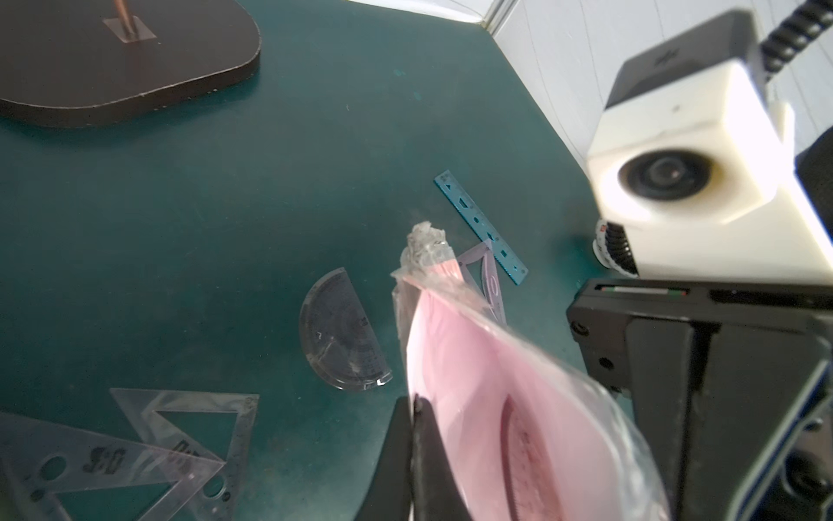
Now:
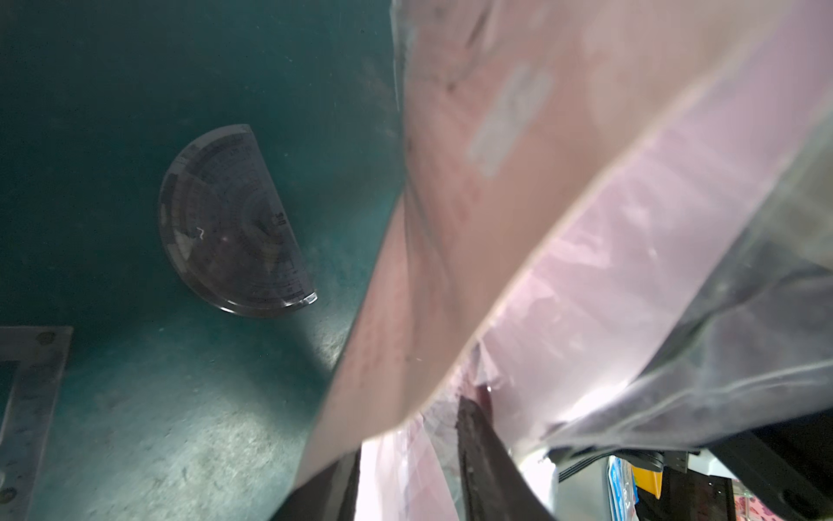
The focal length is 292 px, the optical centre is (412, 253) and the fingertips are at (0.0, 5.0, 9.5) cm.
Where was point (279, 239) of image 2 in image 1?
[364, 334]
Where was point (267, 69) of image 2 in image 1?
[352, 234]
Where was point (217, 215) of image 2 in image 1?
[328, 324]
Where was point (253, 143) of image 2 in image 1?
[346, 277]
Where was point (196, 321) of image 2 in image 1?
[317, 393]
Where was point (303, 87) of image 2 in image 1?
[373, 237]
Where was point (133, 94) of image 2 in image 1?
[289, 266]
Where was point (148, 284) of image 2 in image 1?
[293, 369]
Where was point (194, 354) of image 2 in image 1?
[316, 416]
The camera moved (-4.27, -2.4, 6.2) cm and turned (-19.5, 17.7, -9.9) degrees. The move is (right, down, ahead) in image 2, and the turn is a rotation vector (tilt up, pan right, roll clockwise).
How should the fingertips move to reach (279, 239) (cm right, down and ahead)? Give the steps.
In image 1: (364, 334)
Lens distortion: small, but non-square pixels can throw off triangulation
Estimated depth ~ 16.3 cm
Right of the camera = (x - centre x) * depth / focal length = (279 - 412) * 16.3 / 292 = -7.4 cm
Down from the camera = (y - centre y) * depth / focal length = (239 - 253) * 16.3 / 292 = -0.8 cm
From the fingertips = (right, down, depth) - fingertips = (-7.4, -0.8, 16.3) - (0.0, 5.0, 9.5) = (-7.4, -5.8, 6.8) cm
Is that point where the fingertips would close? no
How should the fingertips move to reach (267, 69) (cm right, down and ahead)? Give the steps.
In image 1: (352, 234)
Lens distortion: small, but non-square pixels can throw off triangulation
Estimated depth ~ 16.3 cm
Right of the camera ~ -8.2 cm
Down from the camera ~ -9.6 cm
From the fingertips = (right, down, depth) - fingertips = (-8.2, -9.6, 16.3) - (0.0, 5.0, 9.5) = (-8.2, -14.6, 6.8) cm
Is that point where the fingertips would close? no
